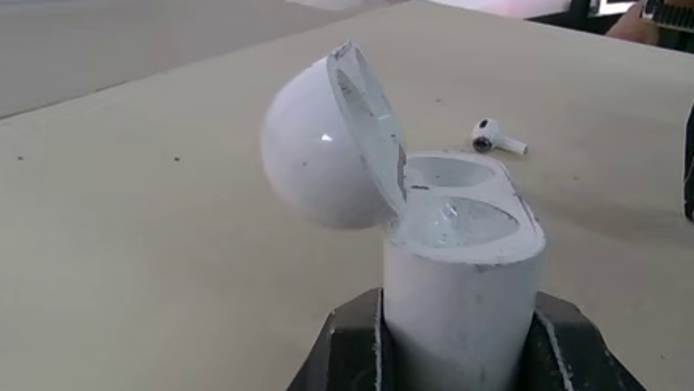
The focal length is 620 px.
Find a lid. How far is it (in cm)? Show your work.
Location: (332, 137)
Opposite edges: (296, 76), (371, 225)
Size in pixels = √((371 − 296)² + (225 − 76)²) = 167 px
True size ≈ 1.9 cm
Distance from the camera = focal length × true size / size in pixels = 620 × 1.9 / 167 = 7.1 cm
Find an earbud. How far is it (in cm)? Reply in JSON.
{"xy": [485, 137], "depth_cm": 30.2}
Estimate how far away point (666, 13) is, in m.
0.222
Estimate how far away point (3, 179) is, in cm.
23.7
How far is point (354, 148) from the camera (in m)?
0.065
